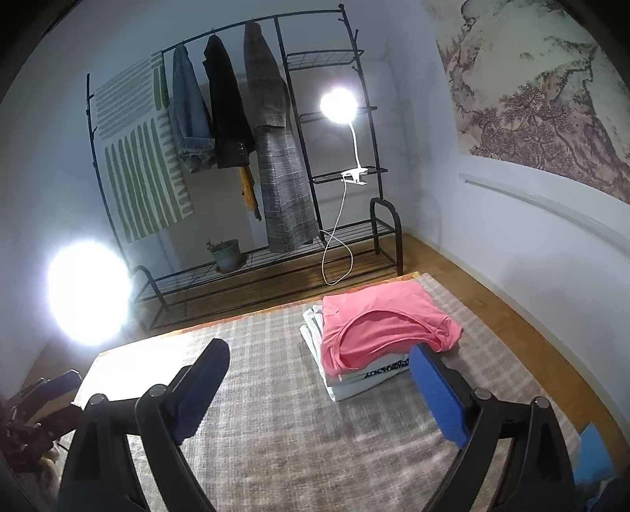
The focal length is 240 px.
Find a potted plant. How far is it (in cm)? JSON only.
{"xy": [226, 254], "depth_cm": 111.9}
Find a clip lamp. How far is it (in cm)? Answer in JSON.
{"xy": [339, 106], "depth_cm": 71.5}
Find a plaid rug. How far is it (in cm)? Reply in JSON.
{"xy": [299, 429], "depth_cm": 35.1}
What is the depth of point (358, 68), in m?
0.803
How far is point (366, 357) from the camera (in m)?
0.386
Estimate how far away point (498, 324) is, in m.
0.777
